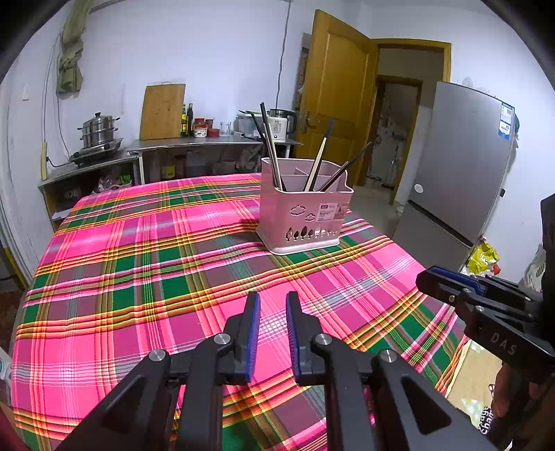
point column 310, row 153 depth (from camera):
165 centimetres
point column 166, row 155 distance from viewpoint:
133 centimetres
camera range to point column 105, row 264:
27 centimetres
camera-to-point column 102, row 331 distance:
18 centimetres
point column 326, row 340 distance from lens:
8 centimetres
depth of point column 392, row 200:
288 centimetres
